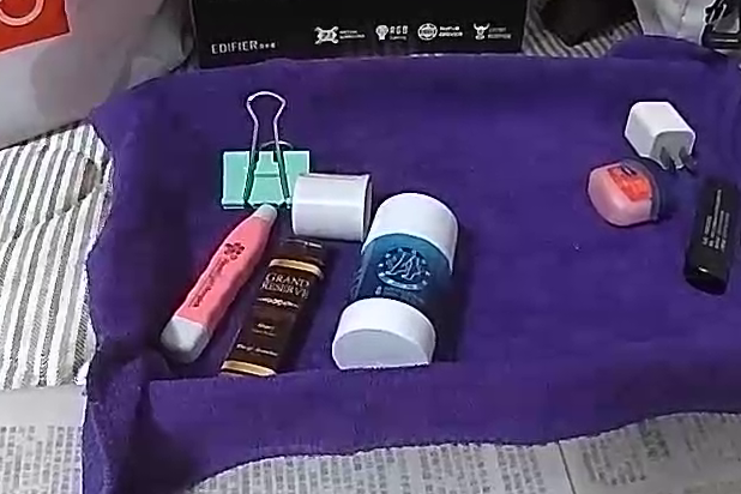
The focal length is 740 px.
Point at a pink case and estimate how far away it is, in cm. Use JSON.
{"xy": [624, 193], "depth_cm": 32.3}
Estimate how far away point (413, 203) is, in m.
0.29
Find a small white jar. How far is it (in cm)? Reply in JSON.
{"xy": [331, 203], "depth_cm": 31.0}
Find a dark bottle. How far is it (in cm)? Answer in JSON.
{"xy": [279, 307], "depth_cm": 29.1}
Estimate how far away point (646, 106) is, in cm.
36.2
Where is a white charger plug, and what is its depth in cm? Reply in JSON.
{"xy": [656, 132], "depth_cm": 34.9}
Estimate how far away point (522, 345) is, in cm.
29.0
